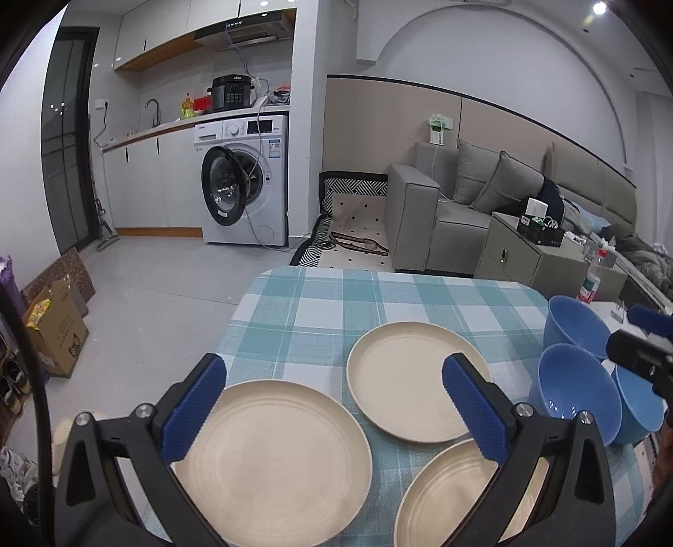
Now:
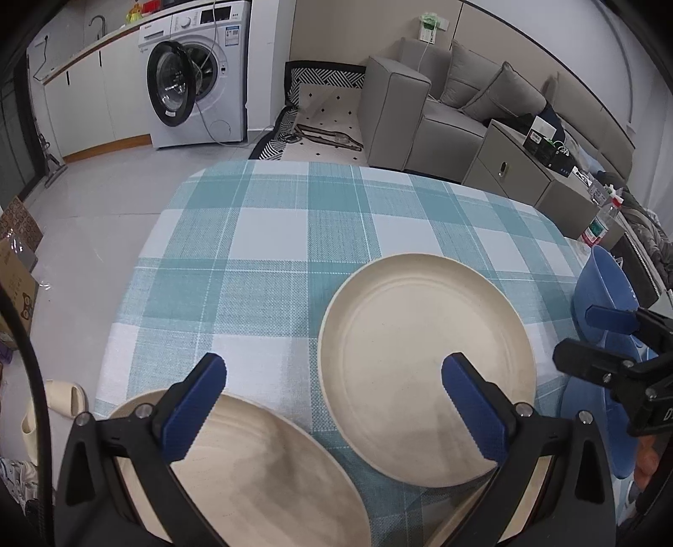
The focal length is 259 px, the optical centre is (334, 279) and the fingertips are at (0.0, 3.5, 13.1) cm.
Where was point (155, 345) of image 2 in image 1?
[246, 367]
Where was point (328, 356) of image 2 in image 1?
[352, 377]
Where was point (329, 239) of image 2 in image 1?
[355, 317]
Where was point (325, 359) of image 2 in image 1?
[351, 378]
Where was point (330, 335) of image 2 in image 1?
[354, 362]
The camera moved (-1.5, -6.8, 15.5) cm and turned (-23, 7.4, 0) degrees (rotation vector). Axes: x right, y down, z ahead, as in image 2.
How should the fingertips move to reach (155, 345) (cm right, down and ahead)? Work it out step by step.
Same point in image 1: (246, 367)
Lens distortion: significant, but it mostly cancels in the depth
Corrected for the turn = (246, 367) rotated by (23, -7.4, 0) degrees = (212, 261)
Shift in y = 261 - 345 = -84 px
Pixels from centre = 261 - 279 = -18 px
Depth = (focal length · move down - pixels from centre · move ahead) / shift = (259 · (-6.8) - (-18) · 15.5) / (-84) = (-1761.2 - (-279)) / (-84) = -1482.2 / (-84) = 17.6 cm
Right of the camera ≈ -15.3 cm
Down from the camera ≈ 5.6 cm
From the fingertips = (right, down, depth) - fingertips = (-15.3, 5.6, 17.6) - (0.0, 3.5, 13.1) = (-15.3, 2.1, 4.5) cm
Between the fingers? no
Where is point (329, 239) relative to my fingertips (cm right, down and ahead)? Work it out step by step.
Same point in image 1: (355, 317)
Lens distortion: small
Corrected for the turn = (355, 317) rotated by (23, -7.4, 0) degrees = (321, 211)
Shift in y = 211 - 239 = -28 px
Pixels from centre = 211 - 279 = -68 px
Depth = (focal length · move down - pixels from centre · move ahead) / shift = (259 · (-6.8) - (-68) · 15.5) / (-28) = (-1761.2 - (-1054)) / (-28) = -707.2 / (-28) = 25.3 cm
Right of the camera = (x - centre x) · depth / focal length = (329 - 334) · 25.3 / 259 = -0.5 cm
Down from the camera = (y - centre y) · depth / focal length = (239 - 279) · 25.3 / 259 = -3.9 cm
From the fingertips = (right, down, depth) - fingertips = (-0.5, -3.9, 25.3) - (0.0, 3.5, 13.1) = (-0.5, -7.4, 12.2) cm
Between the fingers? no
